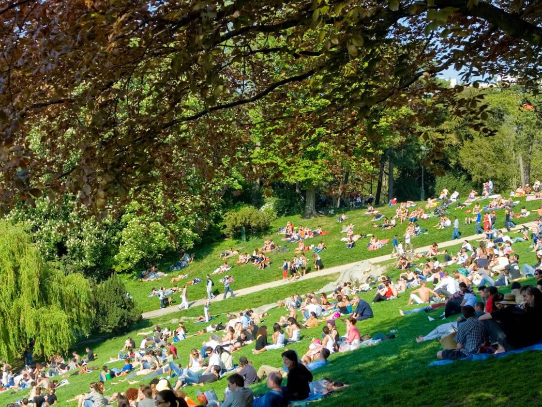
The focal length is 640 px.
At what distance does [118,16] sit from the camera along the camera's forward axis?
6.76 metres

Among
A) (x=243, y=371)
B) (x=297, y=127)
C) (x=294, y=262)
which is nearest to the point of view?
(x=297, y=127)

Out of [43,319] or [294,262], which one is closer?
[43,319]

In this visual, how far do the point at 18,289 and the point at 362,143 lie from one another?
20917 mm

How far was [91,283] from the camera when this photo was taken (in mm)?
32206

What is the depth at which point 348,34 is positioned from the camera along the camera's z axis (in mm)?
7301

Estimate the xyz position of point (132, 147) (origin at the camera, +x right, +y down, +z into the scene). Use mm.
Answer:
(-1612, -652, 7413)

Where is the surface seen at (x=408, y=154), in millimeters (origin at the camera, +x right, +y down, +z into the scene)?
(11769, -4172, 54726)

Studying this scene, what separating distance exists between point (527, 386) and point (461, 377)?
143 centimetres

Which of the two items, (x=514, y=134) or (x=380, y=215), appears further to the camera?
(x=514, y=134)

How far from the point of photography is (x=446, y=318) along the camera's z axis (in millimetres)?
15012

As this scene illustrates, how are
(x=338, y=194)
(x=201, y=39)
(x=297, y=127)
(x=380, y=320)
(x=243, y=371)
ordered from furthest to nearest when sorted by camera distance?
(x=338, y=194)
(x=380, y=320)
(x=243, y=371)
(x=297, y=127)
(x=201, y=39)

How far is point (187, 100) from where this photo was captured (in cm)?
948

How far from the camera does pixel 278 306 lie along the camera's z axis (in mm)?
26629

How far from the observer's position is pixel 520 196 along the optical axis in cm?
3650

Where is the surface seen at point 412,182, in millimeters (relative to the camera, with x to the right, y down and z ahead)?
(13195, -1969, 59675)

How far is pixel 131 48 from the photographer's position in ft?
24.8

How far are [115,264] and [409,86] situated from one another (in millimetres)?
32872

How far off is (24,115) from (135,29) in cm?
160

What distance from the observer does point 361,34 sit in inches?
284

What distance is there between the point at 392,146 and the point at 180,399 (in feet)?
141

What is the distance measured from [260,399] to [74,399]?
9537mm

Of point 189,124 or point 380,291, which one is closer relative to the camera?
point 189,124
